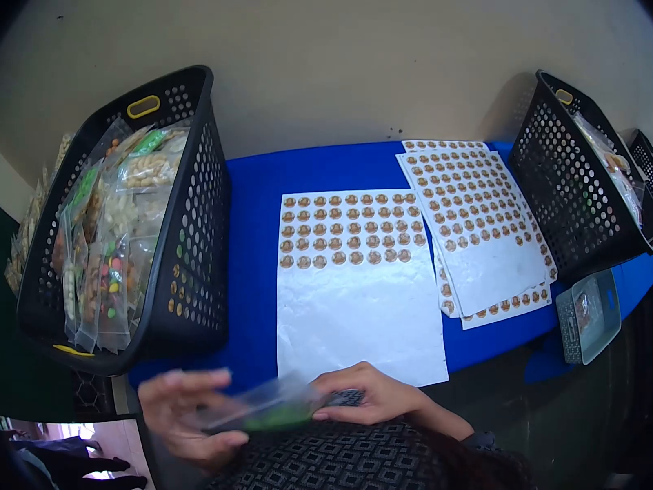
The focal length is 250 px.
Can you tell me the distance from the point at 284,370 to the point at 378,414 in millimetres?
294

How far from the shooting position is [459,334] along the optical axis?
0.467 meters

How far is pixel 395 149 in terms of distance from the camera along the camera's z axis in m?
0.682

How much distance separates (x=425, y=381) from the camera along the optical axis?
42.7 centimetres

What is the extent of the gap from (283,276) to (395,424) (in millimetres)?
385

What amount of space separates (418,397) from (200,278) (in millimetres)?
324

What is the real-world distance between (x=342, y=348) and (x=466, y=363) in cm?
27.7

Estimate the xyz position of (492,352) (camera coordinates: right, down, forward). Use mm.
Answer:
(373, 247, 437)

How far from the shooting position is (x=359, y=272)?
54.0 centimetres

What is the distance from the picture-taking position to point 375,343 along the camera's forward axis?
1.564 ft

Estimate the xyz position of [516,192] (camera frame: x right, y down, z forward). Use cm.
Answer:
(59.1, -16.0, 60.3)

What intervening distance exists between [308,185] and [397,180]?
0.236 metres

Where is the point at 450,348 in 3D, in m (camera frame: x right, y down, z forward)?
(0.262, 0.221, 0.453)

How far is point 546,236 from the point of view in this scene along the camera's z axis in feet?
1.593

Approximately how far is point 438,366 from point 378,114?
672mm

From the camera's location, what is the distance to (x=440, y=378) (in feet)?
1.399

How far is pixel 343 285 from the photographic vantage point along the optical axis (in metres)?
0.530

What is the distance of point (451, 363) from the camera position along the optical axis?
0.438 metres
